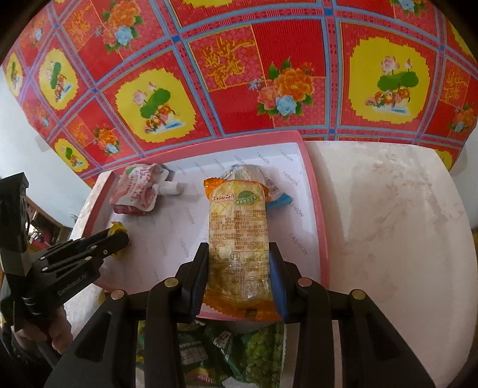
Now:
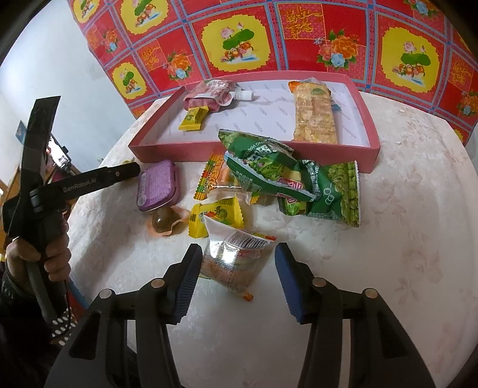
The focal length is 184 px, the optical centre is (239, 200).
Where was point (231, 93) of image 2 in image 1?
[154, 187]
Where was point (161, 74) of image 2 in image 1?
[94, 149]
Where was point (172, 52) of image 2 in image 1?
[96, 127]
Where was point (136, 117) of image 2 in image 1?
[90, 186]
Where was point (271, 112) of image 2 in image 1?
[198, 217]
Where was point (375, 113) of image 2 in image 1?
[341, 185]
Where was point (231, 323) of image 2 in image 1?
out of view
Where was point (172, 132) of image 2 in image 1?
hidden
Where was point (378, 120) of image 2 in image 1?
[344, 199]
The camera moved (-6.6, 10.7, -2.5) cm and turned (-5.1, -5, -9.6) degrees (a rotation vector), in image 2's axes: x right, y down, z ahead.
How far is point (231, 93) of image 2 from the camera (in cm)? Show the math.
In image 1: (154, 187)
Lens distortion: too large to triangulate
Estimated depth: about 23.7 cm
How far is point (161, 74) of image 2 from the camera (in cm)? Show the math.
In image 1: (94, 149)
Lens distortion: too large to triangulate
Estimated depth: about 30.2 cm
